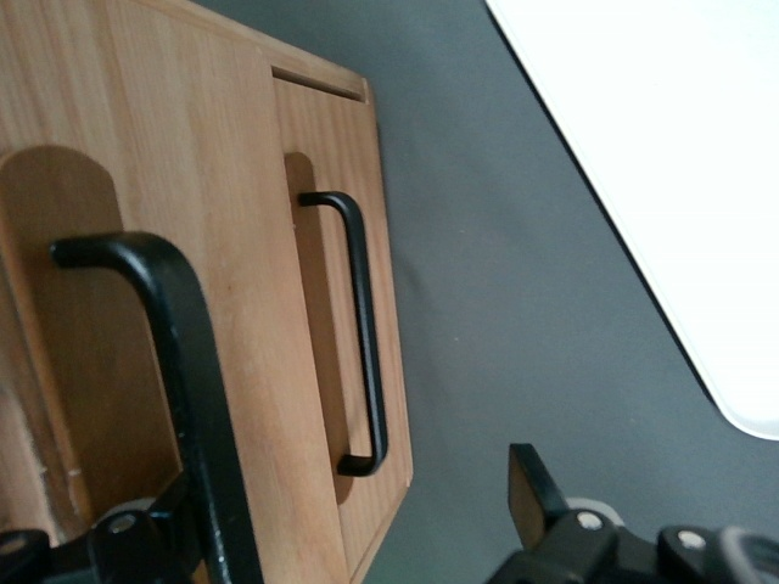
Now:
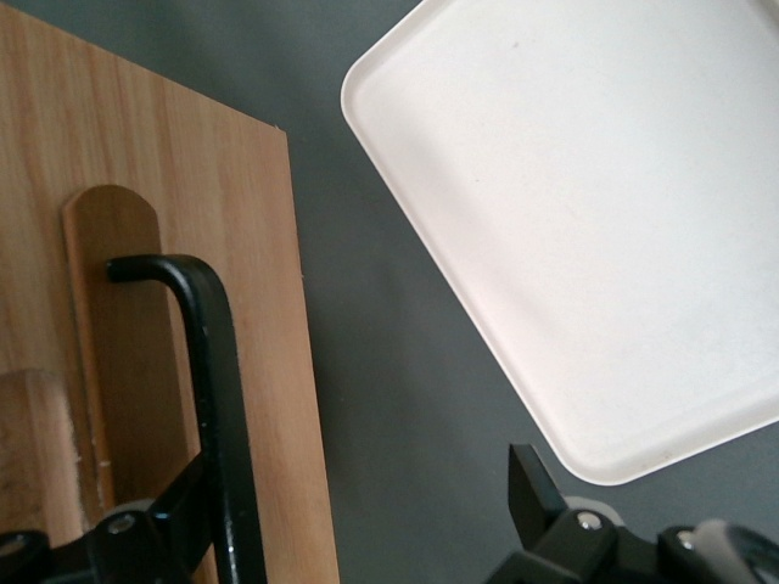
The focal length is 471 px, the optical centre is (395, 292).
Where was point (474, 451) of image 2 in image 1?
[611, 398]
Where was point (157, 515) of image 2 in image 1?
on the gripper
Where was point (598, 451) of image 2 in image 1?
[764, 404]
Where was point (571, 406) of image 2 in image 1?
[739, 355]
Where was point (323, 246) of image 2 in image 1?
[443, 163]
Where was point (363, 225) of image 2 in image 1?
[497, 139]
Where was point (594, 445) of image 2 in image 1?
[761, 397]
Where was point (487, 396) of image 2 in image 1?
[635, 340]
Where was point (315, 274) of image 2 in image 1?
[431, 197]
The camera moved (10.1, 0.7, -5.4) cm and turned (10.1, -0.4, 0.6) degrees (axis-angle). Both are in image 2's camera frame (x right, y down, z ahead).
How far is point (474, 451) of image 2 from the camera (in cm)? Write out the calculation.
Same point in image 1: (611, 398)
Lens distortion: small
Without the rotation = (611, 398) rotated by (-10.1, 0.4, -0.6) degrees = (629, 488)
Parallax in x = 629 - 474 = 155 px
Pixels from centre = 629 - 395 = 234 px
Depth = (focal length · move right - pixels from centre · move ahead) / parallax = (471 · 10.1 - 234 · (-5.4)) / 155 = (4757.1 - (-1263.6)) / 155 = 6020.7 / 155 = 38.8 cm
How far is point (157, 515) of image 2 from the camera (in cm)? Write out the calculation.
Same point in image 1: it moves with the camera, so can't triangulate
Depth by eye ≈ 10.7 cm
